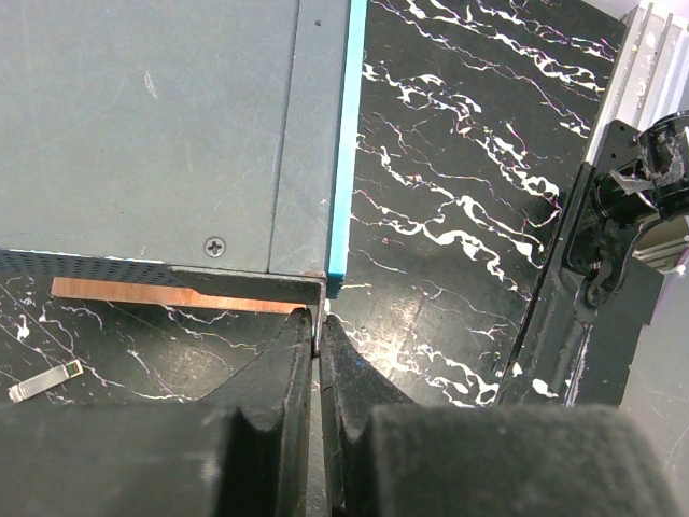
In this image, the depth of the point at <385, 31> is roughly fifty-three centimetres.
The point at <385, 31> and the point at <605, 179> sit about twenty-nine centimetres from each other.
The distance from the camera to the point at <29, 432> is three centimetres.
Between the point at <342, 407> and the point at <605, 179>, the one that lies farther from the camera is the point at <605, 179>.
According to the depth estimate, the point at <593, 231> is fifty-two centimetres from the camera.
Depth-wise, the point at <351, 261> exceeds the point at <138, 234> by thirty-four centimetres.
